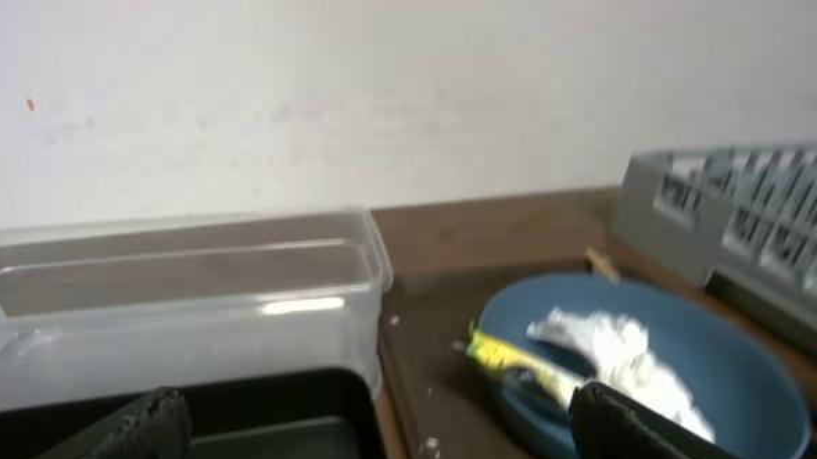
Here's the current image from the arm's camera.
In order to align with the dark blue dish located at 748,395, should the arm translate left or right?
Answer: right
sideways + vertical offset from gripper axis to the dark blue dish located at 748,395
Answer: 10.0 inches right, 6.0 inches down
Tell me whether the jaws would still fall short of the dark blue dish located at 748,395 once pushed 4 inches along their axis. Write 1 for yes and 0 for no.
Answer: 1
